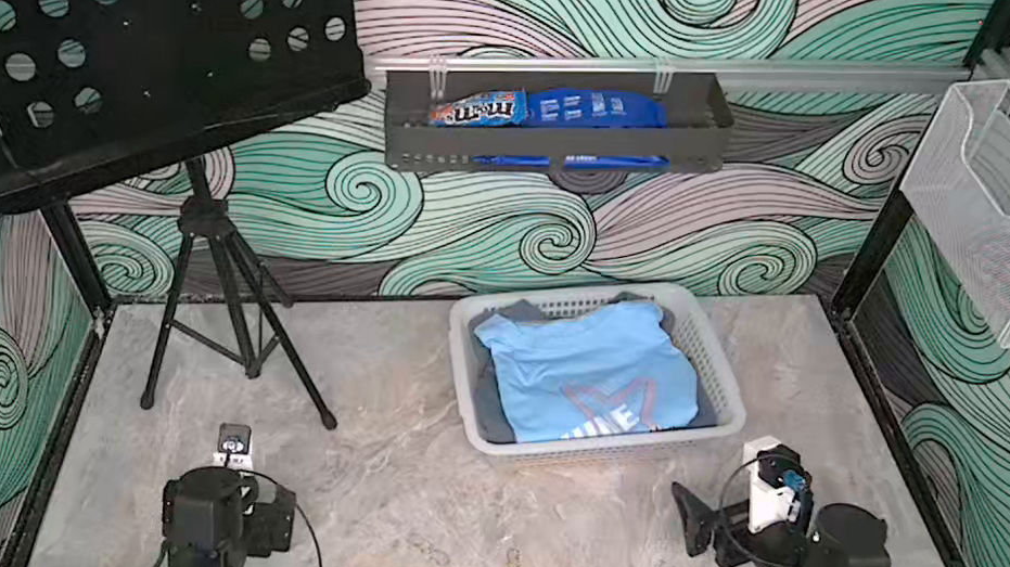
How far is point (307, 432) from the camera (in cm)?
107.8
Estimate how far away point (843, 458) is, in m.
1.058
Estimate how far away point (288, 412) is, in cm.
110.2
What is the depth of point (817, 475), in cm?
104.9
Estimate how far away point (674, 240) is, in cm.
121.5
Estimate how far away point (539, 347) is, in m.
1.069
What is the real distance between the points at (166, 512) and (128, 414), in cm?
29.4
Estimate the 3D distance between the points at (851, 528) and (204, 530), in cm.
56.7
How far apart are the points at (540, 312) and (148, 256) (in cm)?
60.9
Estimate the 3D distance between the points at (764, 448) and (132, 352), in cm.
87.7
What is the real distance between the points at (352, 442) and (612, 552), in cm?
37.0
